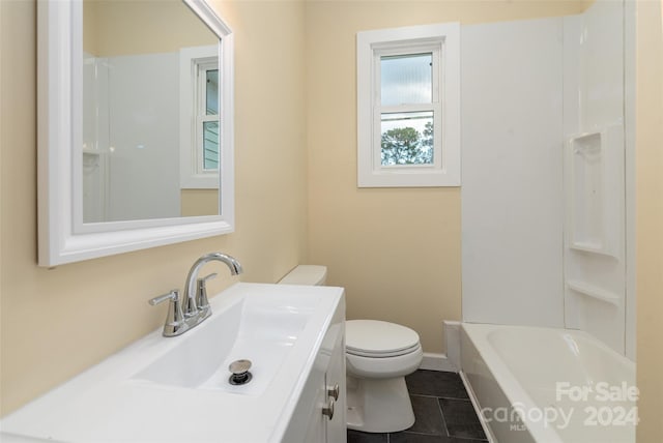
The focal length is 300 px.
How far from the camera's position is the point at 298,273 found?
5.86 feet

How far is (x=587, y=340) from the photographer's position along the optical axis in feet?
5.93

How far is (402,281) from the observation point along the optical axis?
212 cm

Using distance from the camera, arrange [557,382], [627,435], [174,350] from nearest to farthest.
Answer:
[174,350]
[627,435]
[557,382]

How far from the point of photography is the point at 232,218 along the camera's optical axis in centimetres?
112

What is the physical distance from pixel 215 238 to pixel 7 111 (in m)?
0.64

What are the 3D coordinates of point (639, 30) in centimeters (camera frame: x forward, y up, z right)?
(61, 39, 63)

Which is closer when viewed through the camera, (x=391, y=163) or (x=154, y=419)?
(x=154, y=419)

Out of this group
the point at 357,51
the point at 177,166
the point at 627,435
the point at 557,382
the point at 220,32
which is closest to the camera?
the point at 177,166

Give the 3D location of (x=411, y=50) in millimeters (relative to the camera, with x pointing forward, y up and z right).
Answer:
(2139, 1212, 567)

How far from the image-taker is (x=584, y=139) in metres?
1.80

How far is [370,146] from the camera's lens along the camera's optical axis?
214 centimetres

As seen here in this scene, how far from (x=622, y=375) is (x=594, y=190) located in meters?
0.99

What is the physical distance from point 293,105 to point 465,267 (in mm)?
1562

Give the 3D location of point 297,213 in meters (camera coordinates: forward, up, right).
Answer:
(2.00, 0.05, -0.22)

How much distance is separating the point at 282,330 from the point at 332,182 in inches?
56.1

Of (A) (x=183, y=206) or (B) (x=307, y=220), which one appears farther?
(B) (x=307, y=220)

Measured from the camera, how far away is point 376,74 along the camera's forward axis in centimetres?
218

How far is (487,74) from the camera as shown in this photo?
1.99m

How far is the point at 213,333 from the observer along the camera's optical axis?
0.83 m

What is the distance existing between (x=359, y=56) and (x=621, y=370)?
238 cm

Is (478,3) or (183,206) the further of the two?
(478,3)

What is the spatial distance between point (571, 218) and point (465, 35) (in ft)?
4.48
